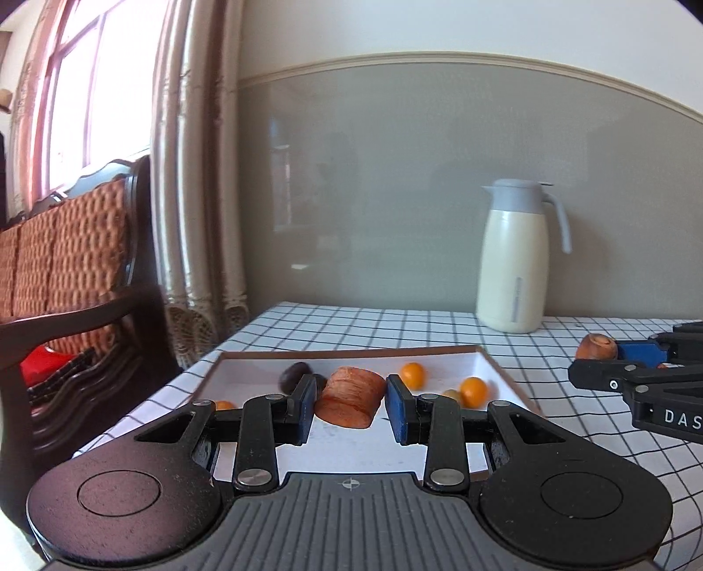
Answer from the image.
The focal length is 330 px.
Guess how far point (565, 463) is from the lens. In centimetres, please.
5.7 centimetres
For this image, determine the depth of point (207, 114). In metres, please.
0.591 metres
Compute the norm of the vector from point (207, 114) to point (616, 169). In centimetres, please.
92.8 centimetres
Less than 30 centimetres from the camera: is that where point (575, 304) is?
no
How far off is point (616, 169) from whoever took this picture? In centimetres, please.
51.2 centimetres
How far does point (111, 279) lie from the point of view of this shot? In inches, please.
26.0 inches
